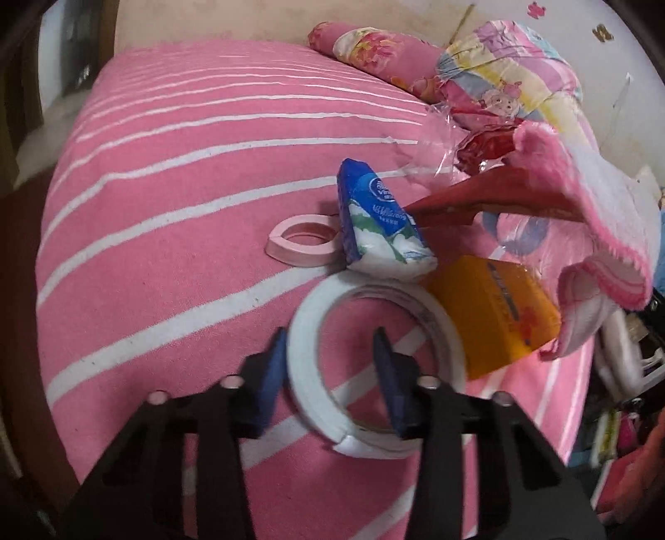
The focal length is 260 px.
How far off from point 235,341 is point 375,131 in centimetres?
30.9

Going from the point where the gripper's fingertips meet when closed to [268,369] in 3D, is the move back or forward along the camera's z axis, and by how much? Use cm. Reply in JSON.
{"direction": "back", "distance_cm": 4.4}

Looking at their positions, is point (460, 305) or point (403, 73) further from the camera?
point (403, 73)

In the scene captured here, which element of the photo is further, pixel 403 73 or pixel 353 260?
pixel 403 73

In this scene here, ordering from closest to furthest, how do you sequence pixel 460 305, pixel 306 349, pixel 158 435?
pixel 158 435
pixel 306 349
pixel 460 305

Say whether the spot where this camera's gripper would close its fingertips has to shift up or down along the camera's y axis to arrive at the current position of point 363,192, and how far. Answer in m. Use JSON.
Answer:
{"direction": "up", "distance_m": 0.078}

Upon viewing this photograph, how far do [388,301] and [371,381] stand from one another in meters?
0.05

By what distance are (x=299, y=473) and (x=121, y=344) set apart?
98 millimetres

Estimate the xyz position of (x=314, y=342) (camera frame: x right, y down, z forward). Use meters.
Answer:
(-0.007, 0.032, 0.112)

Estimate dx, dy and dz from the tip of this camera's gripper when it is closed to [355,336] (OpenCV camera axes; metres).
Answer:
(0.013, -0.001, -0.001)

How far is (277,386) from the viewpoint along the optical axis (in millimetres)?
91

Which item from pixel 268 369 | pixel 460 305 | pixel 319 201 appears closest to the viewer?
pixel 268 369

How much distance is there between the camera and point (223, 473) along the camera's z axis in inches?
1.62

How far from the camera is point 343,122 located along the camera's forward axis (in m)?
0.29

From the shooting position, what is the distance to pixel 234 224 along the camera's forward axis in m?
0.14

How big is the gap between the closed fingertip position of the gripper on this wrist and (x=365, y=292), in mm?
32

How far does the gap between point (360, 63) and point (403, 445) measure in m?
0.95

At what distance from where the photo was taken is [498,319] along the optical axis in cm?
11.4

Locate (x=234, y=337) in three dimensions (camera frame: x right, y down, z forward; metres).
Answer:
(-0.043, 0.030, 0.108)

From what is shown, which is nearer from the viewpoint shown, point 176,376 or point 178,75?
point 176,376

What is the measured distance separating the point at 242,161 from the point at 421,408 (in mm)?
195

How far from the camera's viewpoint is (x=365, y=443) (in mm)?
89

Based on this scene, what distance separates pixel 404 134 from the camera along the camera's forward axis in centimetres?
33.5

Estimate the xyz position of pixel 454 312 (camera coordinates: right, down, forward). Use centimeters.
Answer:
(7.2, 2.4, 13.5)

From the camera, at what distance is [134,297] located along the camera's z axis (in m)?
0.10

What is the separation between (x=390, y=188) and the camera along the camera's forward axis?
224 millimetres

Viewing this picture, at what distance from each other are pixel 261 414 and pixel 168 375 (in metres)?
0.05
